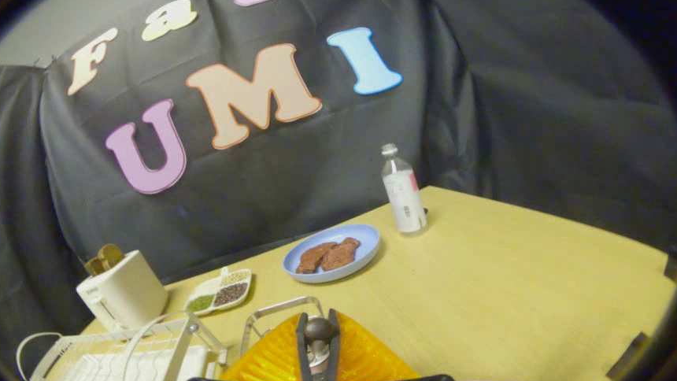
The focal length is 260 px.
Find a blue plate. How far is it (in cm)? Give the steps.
Pixel: (363, 231)
Opposite edges: (285, 270), (379, 238)
Apparent size = √((379 − 285)² + (270 − 238)²) = 99 px
Actual size ≈ 20.6 cm
Distance from the camera = focal length × actual size / apparent size = 260 × 20.6 / 99 = 54.1 cm
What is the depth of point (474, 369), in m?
0.186
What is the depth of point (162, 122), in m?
0.667
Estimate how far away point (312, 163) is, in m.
0.771
